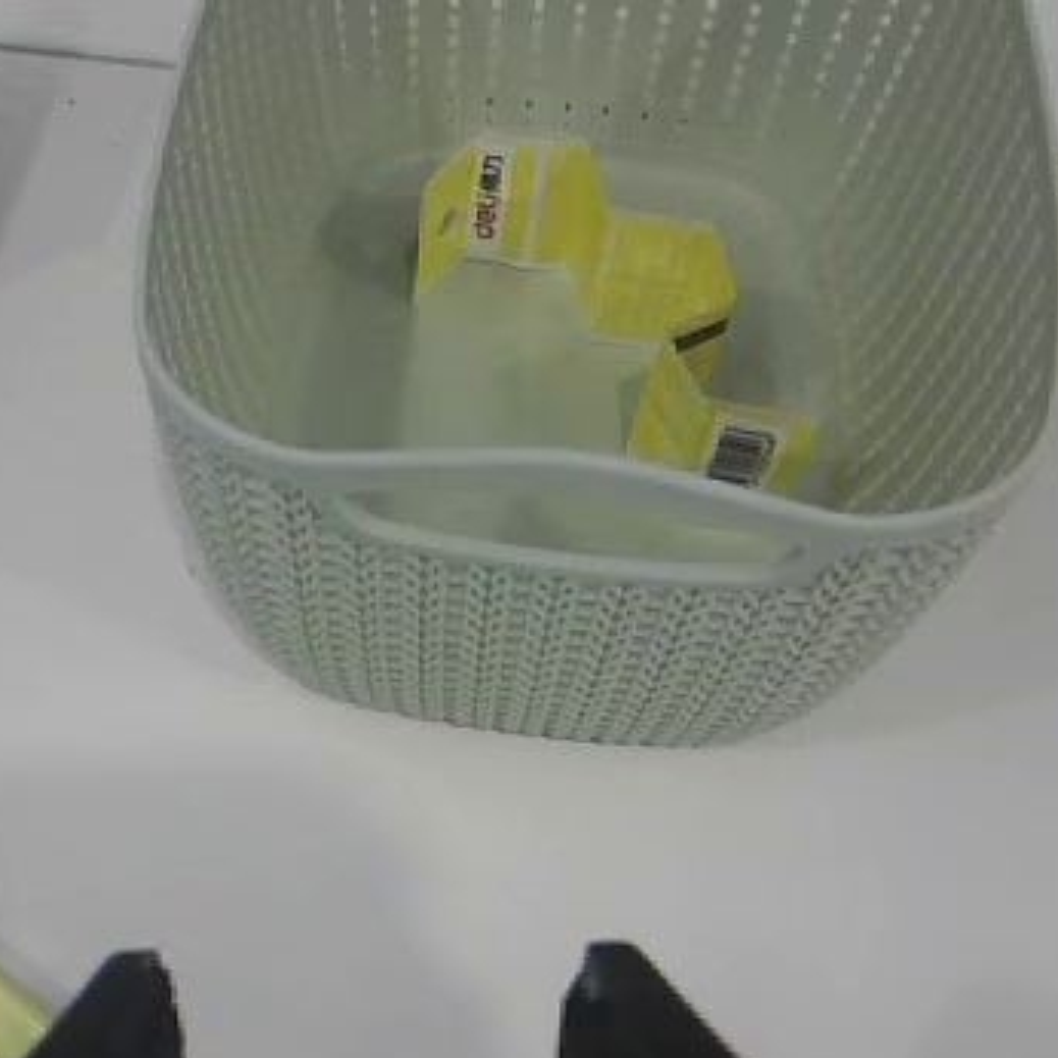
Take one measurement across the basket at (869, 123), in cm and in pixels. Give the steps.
Actual size: about 14.5 cm
Edges: (148, 373), (1056, 373)
Size in pixels = 1056 - 148 = 908 px
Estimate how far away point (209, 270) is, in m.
0.298
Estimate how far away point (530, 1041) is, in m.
0.272
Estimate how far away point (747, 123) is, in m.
0.386
